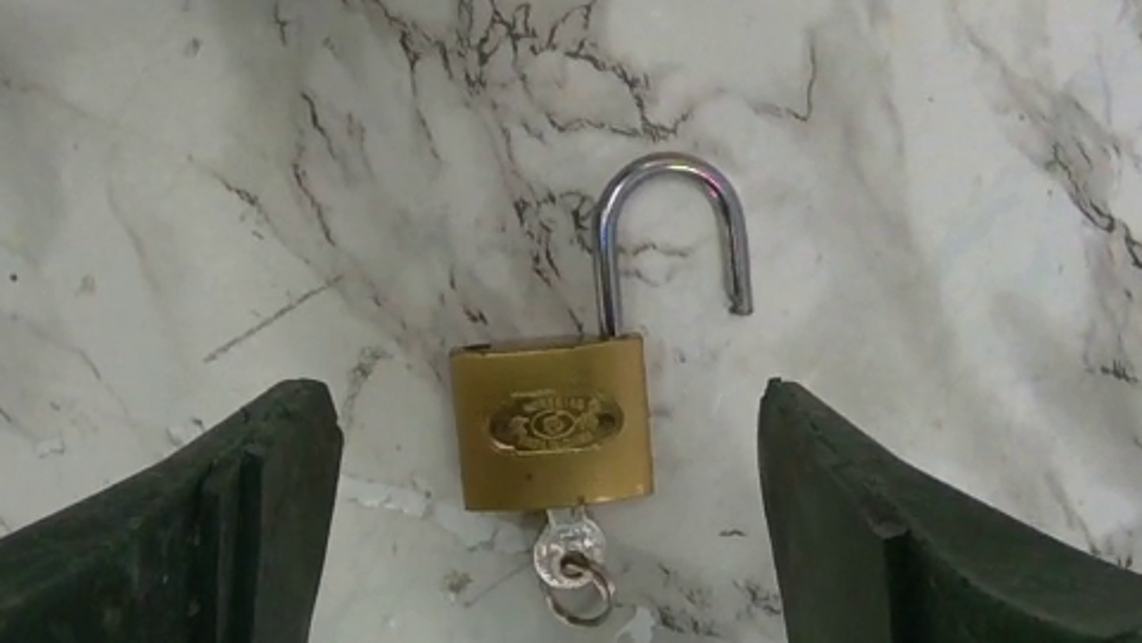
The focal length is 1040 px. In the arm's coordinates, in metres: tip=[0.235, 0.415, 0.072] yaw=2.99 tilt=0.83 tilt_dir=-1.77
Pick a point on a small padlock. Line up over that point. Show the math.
Small padlock: at (549, 395)
Where the gripper would land: (542, 362)
Error right in the image ~ 0.001 m
Error up in the image ~ -0.007 m
Image right, in the arm's axes = (cos(yaw), sin(yaw)) = (cos(2.99), sin(2.99)) = (-0.989, 0.151)
Image up, in the arm's axes = (-sin(yaw), cos(yaw)) = (-0.151, -0.989)
Move = error right * image right + error up * image up = 0.001 * (-0.989, 0.151) + (-0.007) * (-0.151, -0.989) = (0.000, 0.007) m
New position = tip + move = (0.235, 0.415) + (0.000, 0.007) = (0.235, 0.422) m
Distance to move = sqrt(0.000**2 + 0.007**2) = 0.007 m
Lined up to begin with (within 0.02 m)? 0.007 < 0.02, so yes
